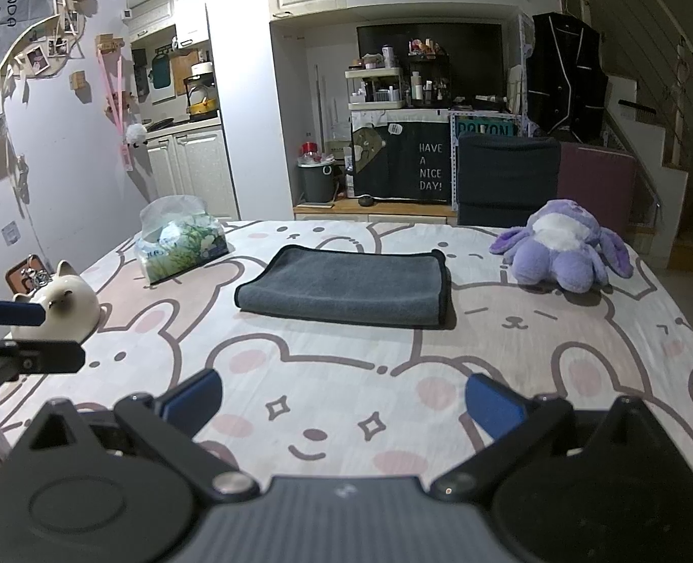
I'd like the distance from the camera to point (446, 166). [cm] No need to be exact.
approximately 213 cm
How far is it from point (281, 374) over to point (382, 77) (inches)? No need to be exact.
approximately 83 in
